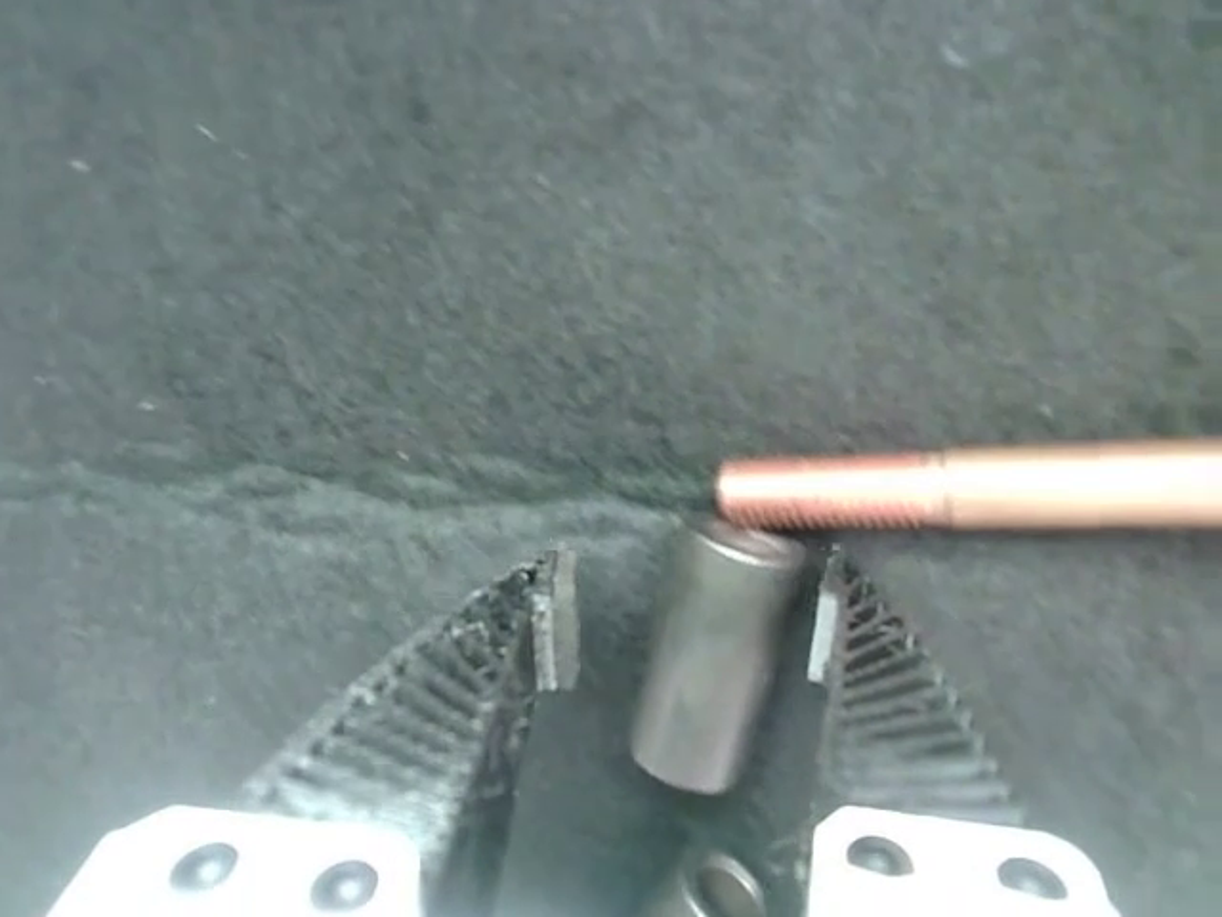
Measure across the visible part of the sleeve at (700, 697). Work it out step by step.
Actual size ≈ 4.3 cm
Edges: (673, 787), (751, 531)
Size in the image = √((751 − 673)² + (787 − 531)²) = 268 px
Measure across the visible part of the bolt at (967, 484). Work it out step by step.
Actual size ≈ 1.1 cm
Edges: (967, 449), (969, 529)
Size in the image = √((969 − 967)² + (529 − 449)²) = 80 px
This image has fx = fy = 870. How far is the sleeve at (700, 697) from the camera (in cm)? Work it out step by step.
Depth = focal length × actual size ÷ size in the image = 870 × 4.3 ÷ 268 = 14.0 cm
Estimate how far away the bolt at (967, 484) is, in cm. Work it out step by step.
Depth = focal length × actual size ÷ size in the image = 870 × 1.1 ÷ 80 = 12.0 cm
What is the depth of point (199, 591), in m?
0.190
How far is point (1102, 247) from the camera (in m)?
0.117
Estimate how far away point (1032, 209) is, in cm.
11.9
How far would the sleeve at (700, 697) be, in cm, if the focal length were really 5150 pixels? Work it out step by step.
Depth = focal length × actual size ÷ size in the image = 5150 × 4.3 ÷ 268 = 82.6 cm
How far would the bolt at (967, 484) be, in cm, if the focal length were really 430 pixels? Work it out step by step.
Depth = focal length × actual size ÷ size in the image = 430 × 1.1 ÷ 80 = 5.9 cm
